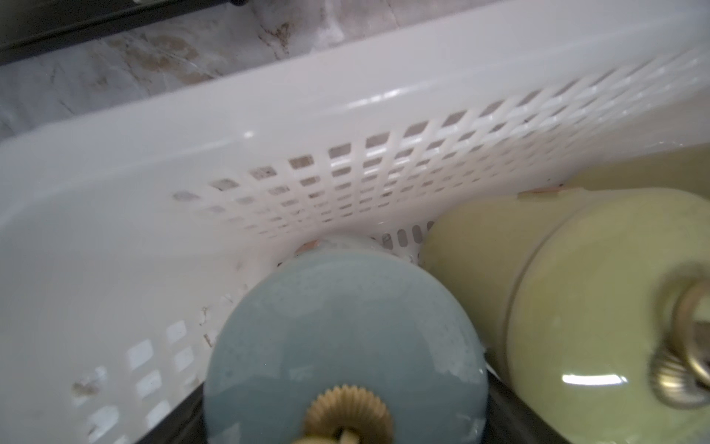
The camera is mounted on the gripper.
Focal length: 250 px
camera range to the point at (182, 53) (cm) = 14.1
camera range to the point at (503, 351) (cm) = 7.2
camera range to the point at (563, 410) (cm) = 6.2
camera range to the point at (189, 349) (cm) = 9.7
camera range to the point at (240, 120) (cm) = 4.7
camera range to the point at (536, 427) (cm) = 6.1
